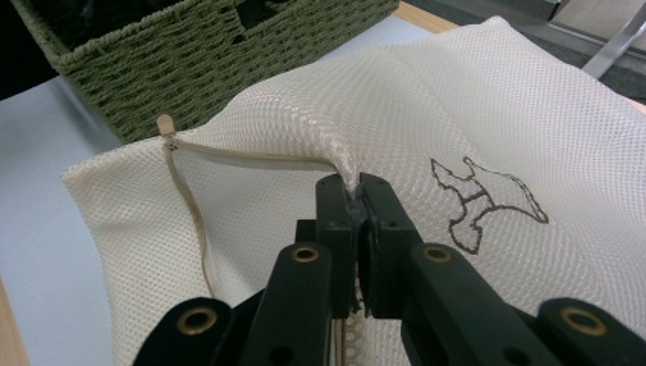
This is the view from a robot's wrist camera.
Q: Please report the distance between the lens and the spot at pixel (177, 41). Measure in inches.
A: 10.8
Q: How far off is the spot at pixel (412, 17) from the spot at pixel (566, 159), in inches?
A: 10.2
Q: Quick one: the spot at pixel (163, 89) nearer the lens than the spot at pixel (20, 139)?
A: Yes.
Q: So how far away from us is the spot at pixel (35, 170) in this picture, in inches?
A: 13.4
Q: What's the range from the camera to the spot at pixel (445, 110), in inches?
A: 11.8
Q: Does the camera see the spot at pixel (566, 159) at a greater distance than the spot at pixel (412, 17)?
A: No.
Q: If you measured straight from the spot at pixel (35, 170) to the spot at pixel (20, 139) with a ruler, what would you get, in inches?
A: 2.3
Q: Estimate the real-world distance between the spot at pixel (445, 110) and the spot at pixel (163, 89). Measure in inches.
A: 9.9
